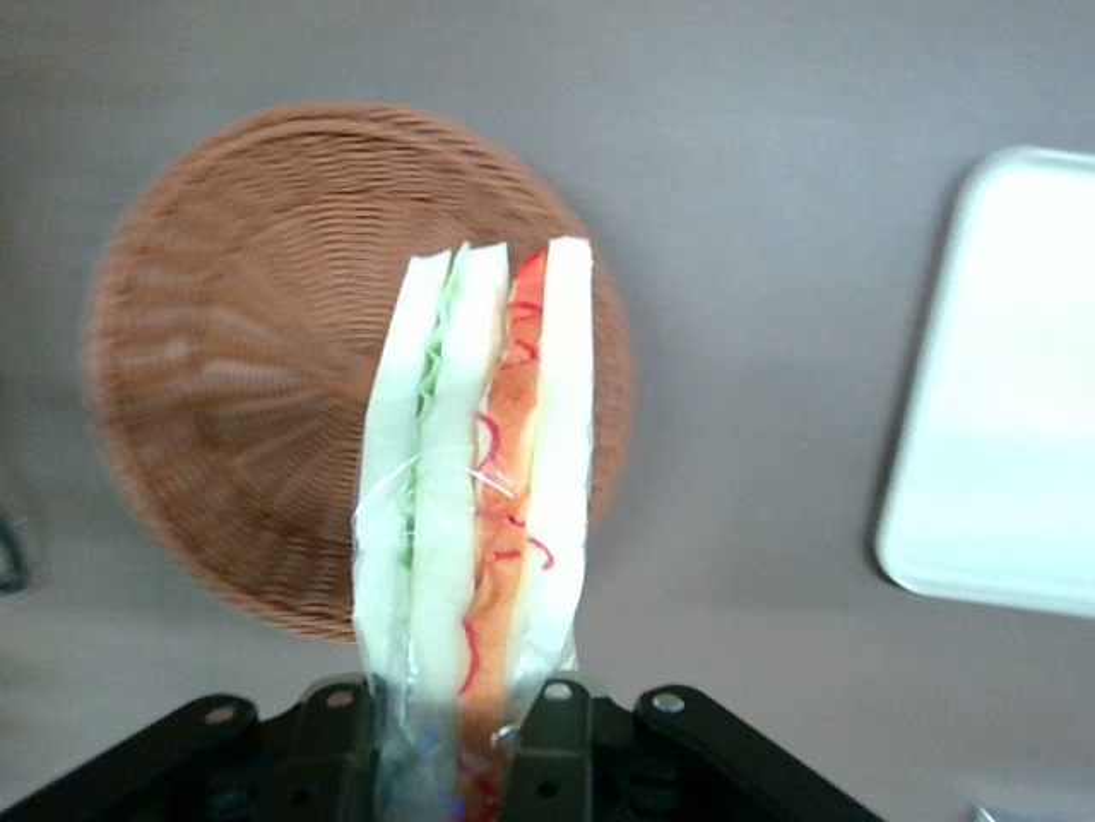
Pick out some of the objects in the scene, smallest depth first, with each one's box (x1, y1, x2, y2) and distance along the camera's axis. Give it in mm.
1. brown wicker basket: [87, 103, 633, 640]; 387 mm
2. white tray: [876, 147, 1095, 616]; 410 mm

